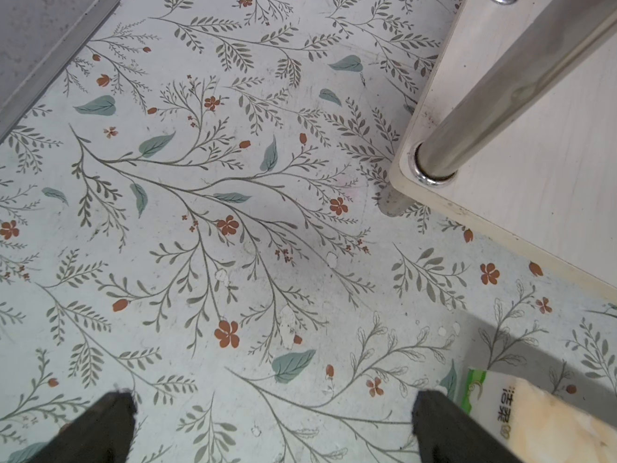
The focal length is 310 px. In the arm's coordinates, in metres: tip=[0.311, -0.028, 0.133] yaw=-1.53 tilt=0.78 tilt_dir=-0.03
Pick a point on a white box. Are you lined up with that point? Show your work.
White box: at (558, 438)
Going straight down, the gripper lands at: (269, 367)
Offset right in the image ≈ 0.150 m
Offset up in the image ≈ -0.028 m
Image right, in the arm's axes = (cos(yaw), sin(yaw)) = (cos(-1.53), sin(-1.53)) = (0.041, -0.999)
Image up, in the arm's axes = (-sin(yaw), cos(yaw)) = (0.999, 0.041)
Move = offset right · image right + offset up · image up = 0.150 · (0.041, -0.999) + (-0.028) · (0.999, 0.041) = (-0.022, -0.151) m
Target = tip + move = (0.311, -0.028) + (-0.022, -0.151) = (0.289, -0.179) m
Distance to move = √((-0.022)² + (-0.151)²) = 0.153 m
Lined up (within 0.02 m)? 0.153 ≥ 0.02, so no
